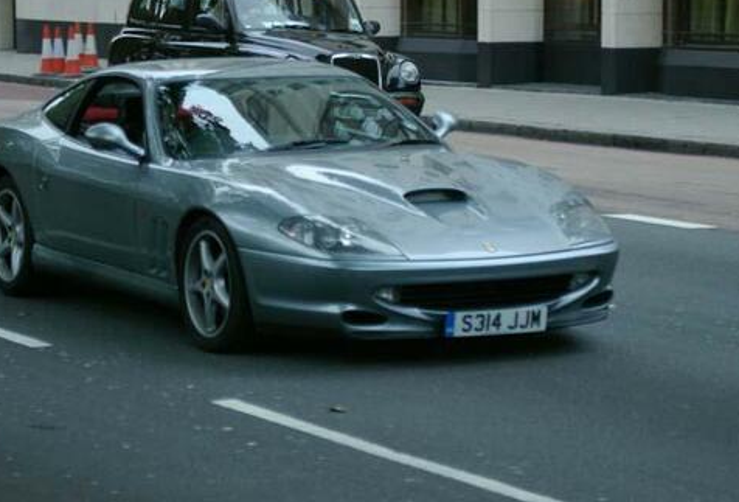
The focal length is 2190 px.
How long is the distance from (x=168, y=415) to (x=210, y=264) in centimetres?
150

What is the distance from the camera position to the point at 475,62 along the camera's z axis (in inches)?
1333

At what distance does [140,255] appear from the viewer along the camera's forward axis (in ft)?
36.3

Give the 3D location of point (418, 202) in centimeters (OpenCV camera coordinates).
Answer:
(23, -23, 1027)

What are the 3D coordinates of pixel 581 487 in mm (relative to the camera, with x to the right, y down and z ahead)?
(749, 834, 7739)

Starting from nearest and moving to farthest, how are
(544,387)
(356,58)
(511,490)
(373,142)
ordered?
(511,490) → (544,387) → (373,142) → (356,58)

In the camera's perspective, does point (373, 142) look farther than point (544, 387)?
Yes

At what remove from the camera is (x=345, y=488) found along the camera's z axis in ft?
25.5

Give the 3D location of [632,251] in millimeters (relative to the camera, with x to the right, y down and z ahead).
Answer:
(1745, 0, 14520)

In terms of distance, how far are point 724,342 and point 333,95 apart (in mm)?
2460

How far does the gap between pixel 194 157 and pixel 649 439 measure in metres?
3.36

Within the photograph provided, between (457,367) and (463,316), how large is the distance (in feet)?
0.87

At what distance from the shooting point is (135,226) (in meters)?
11.1

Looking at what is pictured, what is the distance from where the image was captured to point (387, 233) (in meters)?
9.95

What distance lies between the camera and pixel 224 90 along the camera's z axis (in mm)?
11390

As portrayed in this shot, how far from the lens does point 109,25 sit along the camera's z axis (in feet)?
138

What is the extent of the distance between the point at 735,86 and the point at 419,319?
19855mm

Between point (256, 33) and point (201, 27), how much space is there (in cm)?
69

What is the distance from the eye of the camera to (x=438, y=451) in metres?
8.32

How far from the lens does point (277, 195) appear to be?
33.5 feet

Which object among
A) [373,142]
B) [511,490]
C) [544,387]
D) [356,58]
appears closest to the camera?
[511,490]
